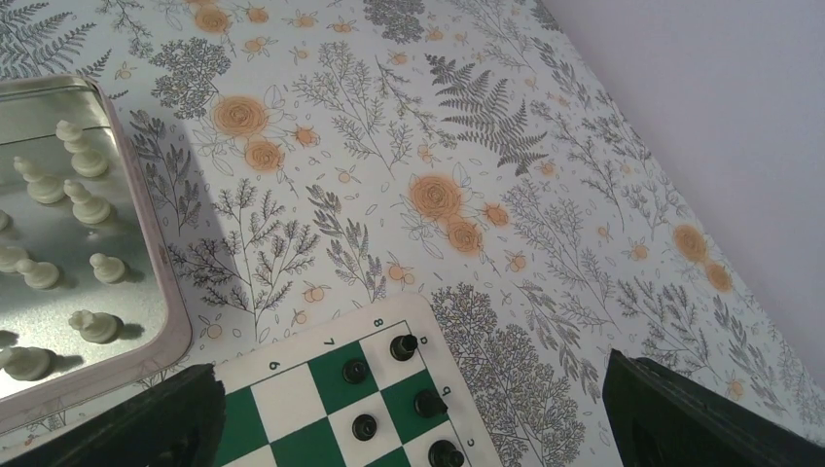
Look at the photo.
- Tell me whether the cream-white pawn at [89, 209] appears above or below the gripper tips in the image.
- Above.
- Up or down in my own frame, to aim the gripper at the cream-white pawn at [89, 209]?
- Down.
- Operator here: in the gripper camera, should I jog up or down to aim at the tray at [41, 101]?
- Up.
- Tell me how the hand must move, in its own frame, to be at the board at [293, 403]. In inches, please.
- Left by 3.2 in; down by 5.4 in; forward by 4.7 in.
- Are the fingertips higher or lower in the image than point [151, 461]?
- Higher.
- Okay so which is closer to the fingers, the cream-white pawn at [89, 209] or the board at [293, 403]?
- The board.
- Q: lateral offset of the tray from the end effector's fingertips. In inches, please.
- Left by 9.5 in.
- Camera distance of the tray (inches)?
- 10.2 in.
